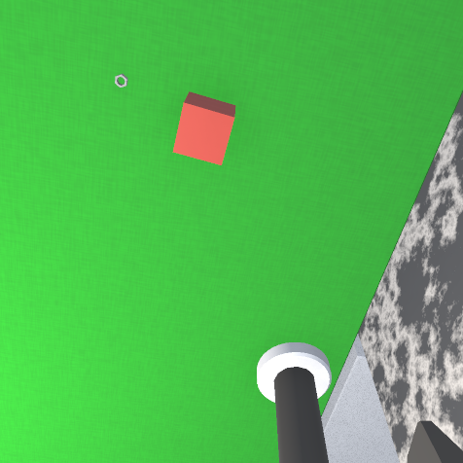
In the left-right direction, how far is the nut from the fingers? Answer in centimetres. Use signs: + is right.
-10.0
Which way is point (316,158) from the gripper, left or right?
right
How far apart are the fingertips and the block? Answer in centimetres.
29.8
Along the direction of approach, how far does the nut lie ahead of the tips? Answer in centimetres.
33.6
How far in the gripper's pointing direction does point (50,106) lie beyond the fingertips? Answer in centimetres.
33.9
